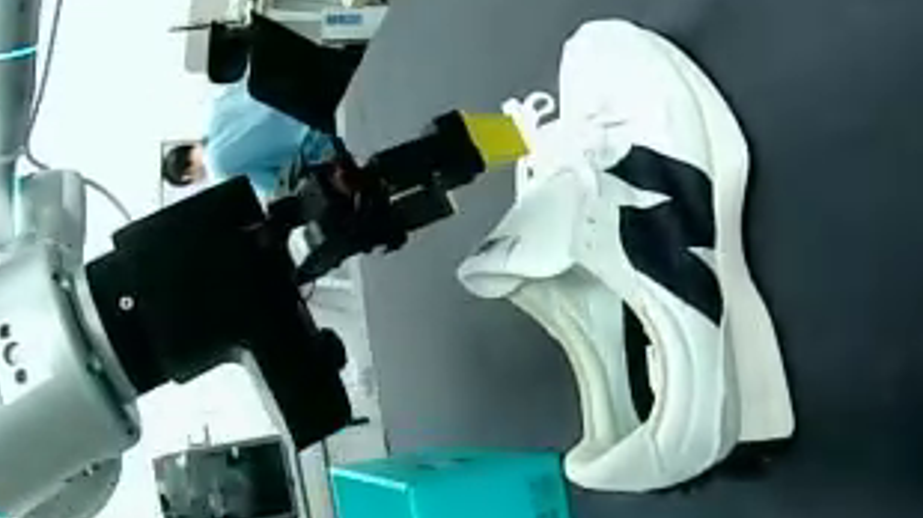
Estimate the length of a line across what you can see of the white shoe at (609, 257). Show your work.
True size ≈ 15.0 cm
Endpoints: (467, 283), (739, 235)
Size in pixels = sqrt((739 - 467)^2 + (283 - 235)^2) = 276 px
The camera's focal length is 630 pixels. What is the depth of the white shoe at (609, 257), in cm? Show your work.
Distance from the camera = focal length * true size / size in pixels = 630 * 15.0 / 276 = 34.2 cm
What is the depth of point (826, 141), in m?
0.281
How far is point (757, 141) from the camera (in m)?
0.321
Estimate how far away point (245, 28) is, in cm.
178.4
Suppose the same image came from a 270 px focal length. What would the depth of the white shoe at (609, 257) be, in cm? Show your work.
Distance from the camera = focal length * true size / size in pixels = 270 * 15.0 / 276 = 14.7 cm
